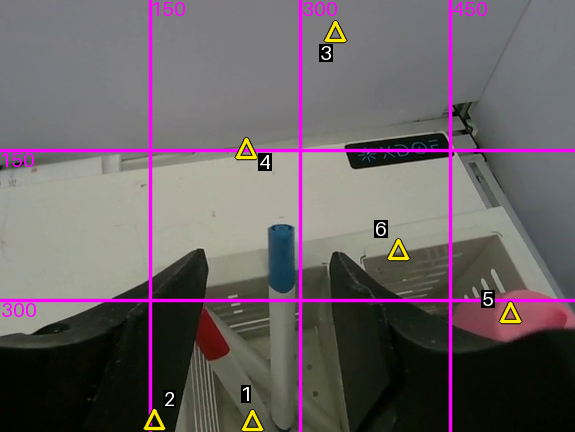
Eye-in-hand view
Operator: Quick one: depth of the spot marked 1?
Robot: 21 cm.
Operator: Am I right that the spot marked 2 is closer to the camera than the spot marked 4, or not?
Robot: Yes.
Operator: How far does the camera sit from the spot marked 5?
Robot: 16 cm.
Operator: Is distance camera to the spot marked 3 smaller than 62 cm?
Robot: Yes.
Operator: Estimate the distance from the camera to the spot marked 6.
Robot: 20 cm.
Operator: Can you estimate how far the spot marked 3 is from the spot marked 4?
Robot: 15 cm.
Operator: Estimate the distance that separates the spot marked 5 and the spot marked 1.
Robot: 14 cm.
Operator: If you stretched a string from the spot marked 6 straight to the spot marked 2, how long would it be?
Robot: 14 cm.
